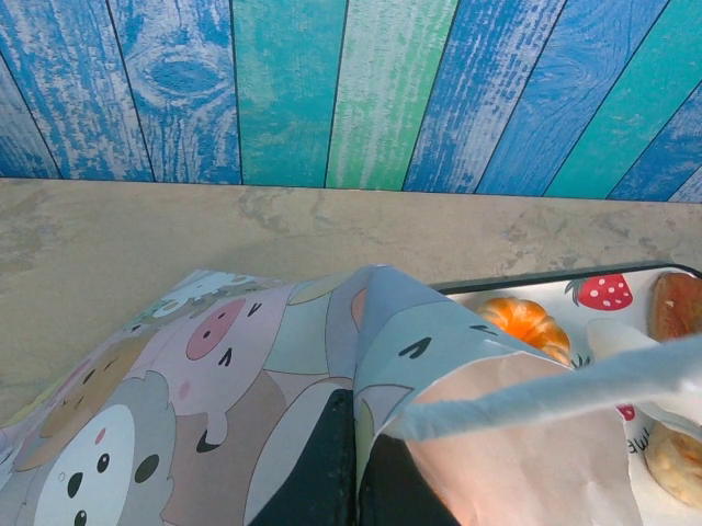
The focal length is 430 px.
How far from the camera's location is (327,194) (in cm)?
48.2

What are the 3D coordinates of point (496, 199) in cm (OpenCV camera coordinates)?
(17.3, -7.7, 51.7)

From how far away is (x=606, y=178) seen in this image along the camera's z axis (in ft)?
1.776

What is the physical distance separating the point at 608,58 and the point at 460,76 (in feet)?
0.481

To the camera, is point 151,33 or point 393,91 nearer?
point 151,33

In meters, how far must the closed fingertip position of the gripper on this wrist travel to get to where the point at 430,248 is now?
0.373

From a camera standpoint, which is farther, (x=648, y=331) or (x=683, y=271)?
(x=683, y=271)

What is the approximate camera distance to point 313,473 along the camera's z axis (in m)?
0.060

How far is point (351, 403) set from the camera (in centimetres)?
8.3

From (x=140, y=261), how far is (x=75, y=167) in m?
0.151

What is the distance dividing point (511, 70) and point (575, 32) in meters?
0.061

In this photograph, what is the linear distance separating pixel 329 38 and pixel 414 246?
8.43 inches

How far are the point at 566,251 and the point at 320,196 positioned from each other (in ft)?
0.933

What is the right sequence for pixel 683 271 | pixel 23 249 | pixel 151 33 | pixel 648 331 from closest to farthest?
pixel 151 33 < pixel 23 249 < pixel 648 331 < pixel 683 271

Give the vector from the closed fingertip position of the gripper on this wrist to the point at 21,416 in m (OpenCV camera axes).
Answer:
(-0.232, 0.074, 0.200)

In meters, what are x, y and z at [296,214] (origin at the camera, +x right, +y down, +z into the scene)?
(-0.060, -0.052, 0.457)

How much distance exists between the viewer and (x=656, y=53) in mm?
414

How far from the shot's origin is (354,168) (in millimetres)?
492

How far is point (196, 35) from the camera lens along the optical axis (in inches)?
14.27

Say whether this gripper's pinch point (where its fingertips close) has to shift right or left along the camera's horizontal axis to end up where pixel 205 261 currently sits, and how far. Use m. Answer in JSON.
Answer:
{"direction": "left", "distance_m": 0.140}

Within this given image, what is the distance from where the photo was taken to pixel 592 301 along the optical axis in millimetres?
439

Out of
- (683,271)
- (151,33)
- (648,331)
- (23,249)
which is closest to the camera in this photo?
(151,33)

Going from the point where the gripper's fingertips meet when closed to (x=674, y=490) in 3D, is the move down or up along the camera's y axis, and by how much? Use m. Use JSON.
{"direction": "down", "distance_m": 0.144}

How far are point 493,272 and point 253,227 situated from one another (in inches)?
9.96

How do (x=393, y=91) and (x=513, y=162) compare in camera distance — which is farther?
(x=513, y=162)

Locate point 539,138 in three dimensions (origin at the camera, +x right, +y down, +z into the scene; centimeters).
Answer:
(21.1, -14.2, 48.3)

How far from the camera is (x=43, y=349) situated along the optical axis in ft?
1.101
